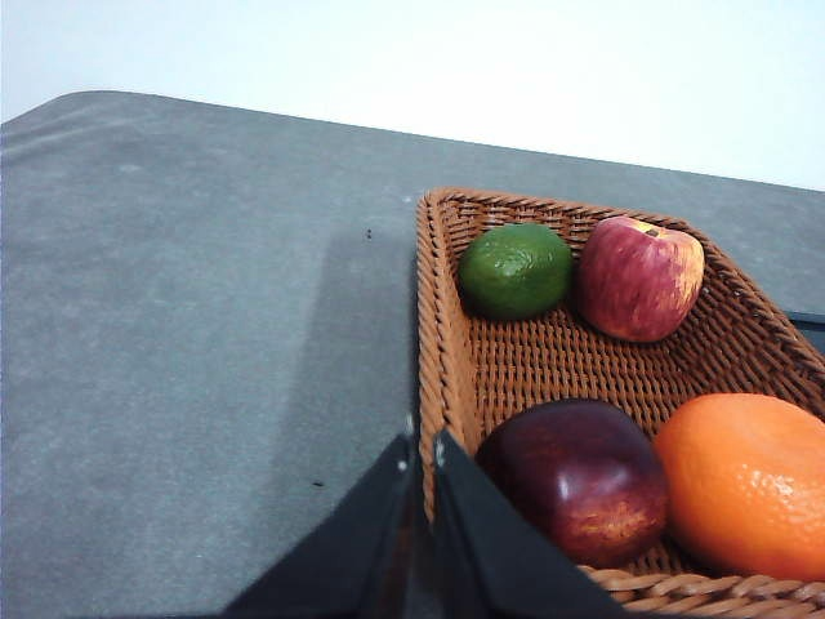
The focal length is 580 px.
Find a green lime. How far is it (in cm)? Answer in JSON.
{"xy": [516, 271], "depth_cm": 33.5}
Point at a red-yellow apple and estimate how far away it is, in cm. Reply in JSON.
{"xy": [638, 276], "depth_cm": 33.0}
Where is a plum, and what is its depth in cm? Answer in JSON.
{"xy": [580, 479], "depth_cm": 19.3}
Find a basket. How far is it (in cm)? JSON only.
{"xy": [567, 368], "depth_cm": 33.8}
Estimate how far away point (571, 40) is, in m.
0.664
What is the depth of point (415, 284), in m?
0.412
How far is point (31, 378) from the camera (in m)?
0.284
